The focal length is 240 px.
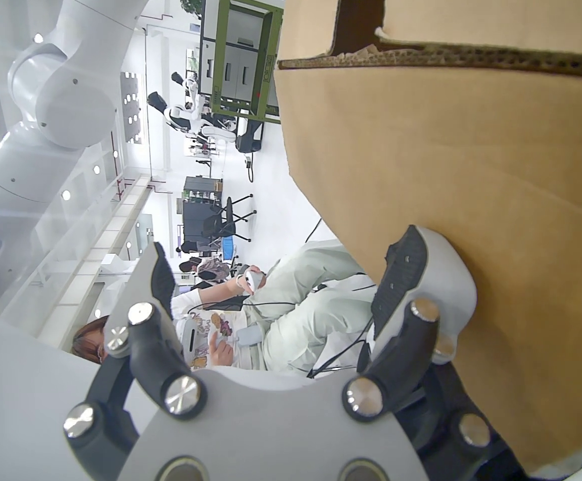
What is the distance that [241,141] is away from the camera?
3.062 meters

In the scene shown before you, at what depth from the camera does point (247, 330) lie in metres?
0.913

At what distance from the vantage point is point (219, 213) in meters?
3.679

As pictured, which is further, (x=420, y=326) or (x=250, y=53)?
(x=250, y=53)

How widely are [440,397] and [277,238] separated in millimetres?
2510

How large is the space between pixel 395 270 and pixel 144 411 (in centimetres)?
26.9

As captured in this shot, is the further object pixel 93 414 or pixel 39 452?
pixel 39 452

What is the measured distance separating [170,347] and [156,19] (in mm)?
6930

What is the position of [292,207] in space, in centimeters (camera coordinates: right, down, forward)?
(-1.1, -29.9, 217.1)

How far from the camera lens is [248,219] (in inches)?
149.17

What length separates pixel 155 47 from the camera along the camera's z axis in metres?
4.637

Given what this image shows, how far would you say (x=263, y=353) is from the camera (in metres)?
0.874

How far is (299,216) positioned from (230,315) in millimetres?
1208

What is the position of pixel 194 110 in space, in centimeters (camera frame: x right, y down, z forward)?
(-120.9, -159.8, 277.5)

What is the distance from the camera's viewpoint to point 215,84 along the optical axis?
1.549 metres

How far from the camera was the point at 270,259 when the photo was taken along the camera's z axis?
2.781 m

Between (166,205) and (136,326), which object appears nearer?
(136,326)
